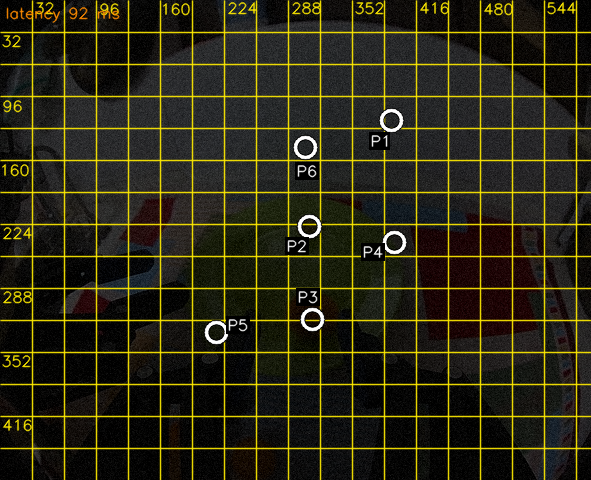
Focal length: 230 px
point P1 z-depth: 21.6 cm
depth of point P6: 26.5 cm
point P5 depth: 17.9 cm
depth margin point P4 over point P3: 9.2 cm
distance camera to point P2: 25.7 cm
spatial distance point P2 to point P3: 12.3 cm
